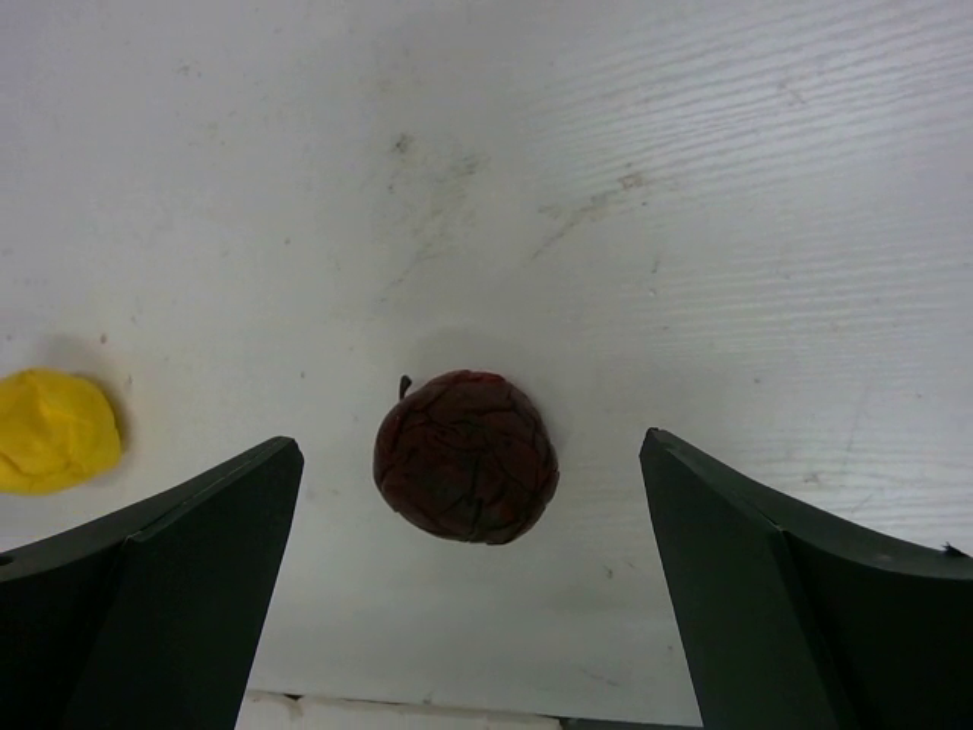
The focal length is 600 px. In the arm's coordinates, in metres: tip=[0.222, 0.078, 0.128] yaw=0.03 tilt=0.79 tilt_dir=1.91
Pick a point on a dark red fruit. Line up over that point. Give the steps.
Dark red fruit: pixel (464, 452)
Going straight down, the gripper lands at: (556, 382)
Error right in the picture ≈ -0.022 m
Error up in the picture ≈ -0.016 m
Picture right, in the arm's axes = (cos(yaw), sin(yaw)) = (cos(0.03), sin(0.03)) = (1.000, 0.030)
Picture up, in the arm's axes = (-sin(yaw), cos(yaw)) = (-0.030, 1.000)
Move = error right · picture right + error up · picture up = -0.022 · (1.000, 0.030) + (-0.016) · (-0.030, 1.000) = (-0.022, -0.017) m
Target = tip + move = (0.222, 0.078) + (-0.022, -0.017) = (0.200, 0.061) m
Length of the move = √((-0.022)² + (-0.017)²) = 0.028 m
Already lined up (within 0.02 m)? 0.028 ≥ 0.02, so no
